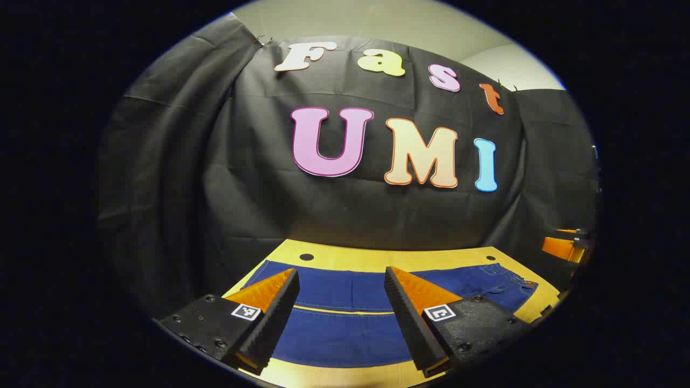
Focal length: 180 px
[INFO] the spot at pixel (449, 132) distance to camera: 52 centimeters
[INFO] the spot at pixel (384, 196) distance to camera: 58 centimeters
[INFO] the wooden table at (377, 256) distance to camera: 57 centimeters
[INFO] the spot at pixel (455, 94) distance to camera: 49 centimeters
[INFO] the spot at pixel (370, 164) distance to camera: 56 centimeters
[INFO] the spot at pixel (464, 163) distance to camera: 53 centimeters
